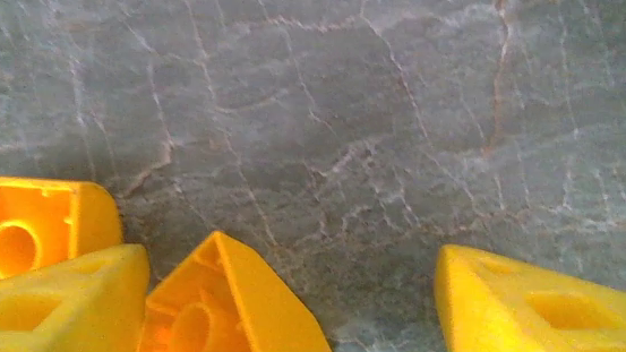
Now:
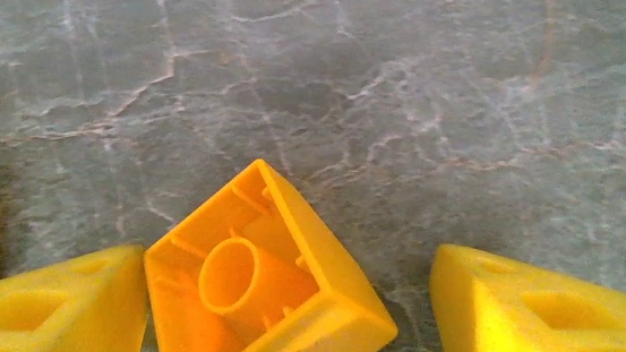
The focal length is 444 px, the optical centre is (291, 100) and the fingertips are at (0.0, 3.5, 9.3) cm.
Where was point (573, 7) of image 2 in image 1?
[518, 85]
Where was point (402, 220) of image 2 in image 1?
[375, 282]
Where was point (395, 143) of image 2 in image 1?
[365, 213]
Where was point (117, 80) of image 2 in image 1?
[123, 168]
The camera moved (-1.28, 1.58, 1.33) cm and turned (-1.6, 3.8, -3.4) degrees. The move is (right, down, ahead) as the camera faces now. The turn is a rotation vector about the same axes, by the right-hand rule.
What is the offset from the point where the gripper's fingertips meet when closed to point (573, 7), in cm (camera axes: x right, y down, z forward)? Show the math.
Same point in image 1: (518, 85)
Lens distortion: small
Corrected for the turn = (518, 85) rotated by (1.6, -3.8, 3.4) degrees = (483, 85)
Parallax in x = 483 − 573 = -90 px
Pixels from centre = 483 − 291 = 192 px
Depth = (focal length × move right − pixels from centre × move ahead) / parallax = (444 × (-1.28) − 192 × 1.33) / (-90) = (-568.32 − 255.36) / (-90) = -823.68 / (-90) = 9.2 cm
Right of the camera = (x − centre x) × depth / focal length = (573 − 291) × 9.2 / 444 = 5.8 cm
Down from the camera = (y − centre y) × depth / focal length = (7 − 100) × 9.2 / 444 = -1.9 cm
From the fingertips = (right, down, depth) − fingertips = (5.8, -1.9, 9.2) − (0.0, 3.5, 9.3) = (5.8, -5.4, -0.1) cm
Is that point where the fingertips would close? no
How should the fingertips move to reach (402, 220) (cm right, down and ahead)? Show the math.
Same point in image 1: (375, 282)
Lens distortion: small
Corrected for the turn = (375, 282) rotated by (1.6, -3.8, 3.4) degrees = (334, 270)
Parallax in x = 334 − 402 = -68 px
Pixels from centre = 334 − 291 = 43 px
Depth = (focal length × move right − pixels from centre × move ahead) / parallax = (444 × (-1.28) − 43 × 1.33) / (-68) = (-568.32 − 57.19) / (-68) = -625.51 / (-68) = 9.2 cm
Right of the camera = (x − centre x) × depth / focal length = (402 − 291) × 9.2 / 444 = 2.3 cm
Down from the camera = (y − centre y) × depth / focal length = (220 − 100) × 9.2 / 444 = 2.5 cm
From the fingertips = (right, down, depth) − fingertips = (2.3, 2.5, 9.2) − (0.0, 3.5, 9.3) = (2.3, -1.0, -0.1) cm
Is that point where the fingertips would close? maybe
